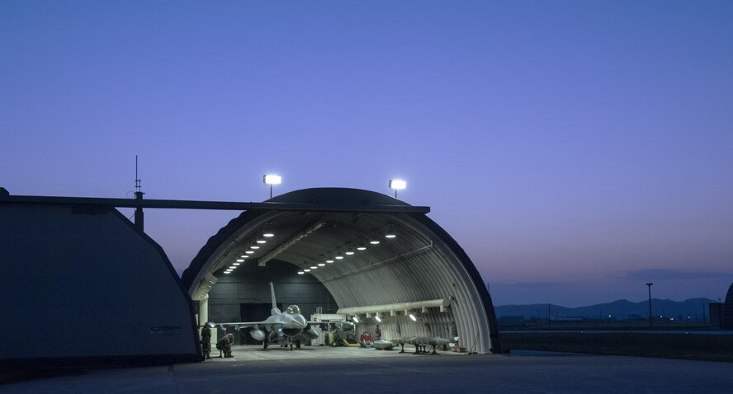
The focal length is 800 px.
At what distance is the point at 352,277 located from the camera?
45.4 meters

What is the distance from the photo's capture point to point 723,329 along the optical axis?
69.2m

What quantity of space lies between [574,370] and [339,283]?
27.5m

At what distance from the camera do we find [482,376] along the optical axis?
20578 millimetres

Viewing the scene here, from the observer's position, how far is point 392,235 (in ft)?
109

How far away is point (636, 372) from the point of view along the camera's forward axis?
21359 mm

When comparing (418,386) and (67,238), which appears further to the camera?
(67,238)

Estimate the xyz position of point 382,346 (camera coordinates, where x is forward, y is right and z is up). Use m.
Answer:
(38.53, 0.77, -7.19)

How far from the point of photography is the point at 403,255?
118 feet

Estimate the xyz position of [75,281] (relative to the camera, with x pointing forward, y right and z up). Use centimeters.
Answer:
(2684, -973, -283)

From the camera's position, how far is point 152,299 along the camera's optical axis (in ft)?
90.8

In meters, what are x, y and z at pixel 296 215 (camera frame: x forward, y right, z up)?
(32.59, -2.83, -0.75)

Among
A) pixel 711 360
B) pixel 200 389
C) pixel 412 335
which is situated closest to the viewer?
pixel 200 389

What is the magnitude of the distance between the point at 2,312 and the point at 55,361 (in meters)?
2.31

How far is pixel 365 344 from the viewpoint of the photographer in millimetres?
42781

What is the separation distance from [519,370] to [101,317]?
14.0m

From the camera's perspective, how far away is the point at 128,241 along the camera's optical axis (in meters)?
27.7

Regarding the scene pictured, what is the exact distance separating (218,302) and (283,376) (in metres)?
29.3

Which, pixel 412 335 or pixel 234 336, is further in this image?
pixel 234 336

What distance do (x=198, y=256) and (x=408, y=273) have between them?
1134cm

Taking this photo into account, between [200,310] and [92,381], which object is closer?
[92,381]

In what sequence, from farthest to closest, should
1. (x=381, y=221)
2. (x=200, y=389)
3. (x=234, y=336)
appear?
(x=234, y=336), (x=381, y=221), (x=200, y=389)

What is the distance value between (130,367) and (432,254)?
1270 centimetres
